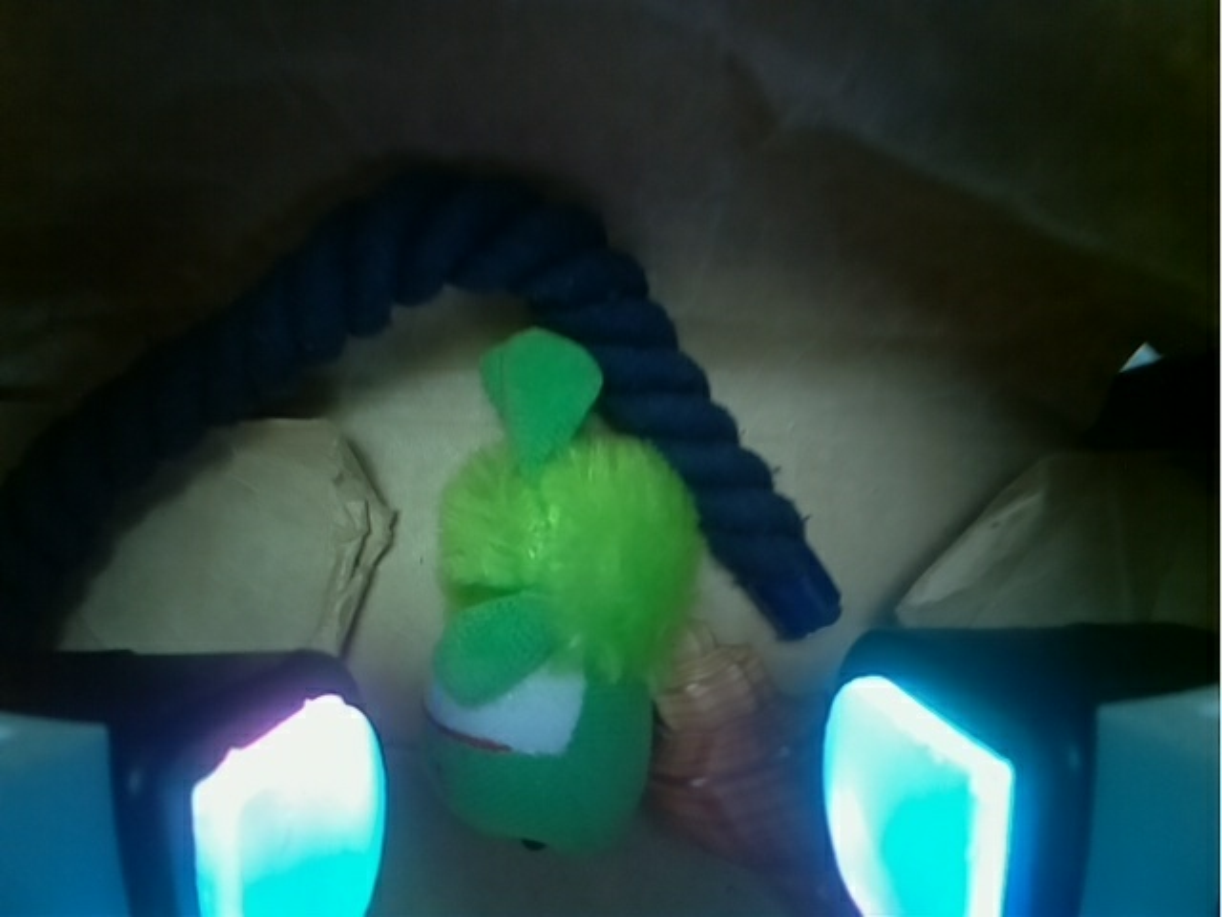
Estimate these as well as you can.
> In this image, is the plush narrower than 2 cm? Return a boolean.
False
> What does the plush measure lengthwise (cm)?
5.7 cm
